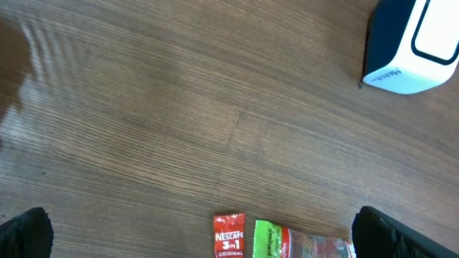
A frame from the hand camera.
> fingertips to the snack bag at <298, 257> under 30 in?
yes
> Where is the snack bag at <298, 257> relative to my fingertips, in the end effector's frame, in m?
right 0.105 m, down 0.217 m, forward 0.163 m
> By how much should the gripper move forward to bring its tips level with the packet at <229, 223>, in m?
0.163 m
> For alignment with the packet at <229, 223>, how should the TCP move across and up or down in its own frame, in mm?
right 26 mm, down 166 mm
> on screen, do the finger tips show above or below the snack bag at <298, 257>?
above
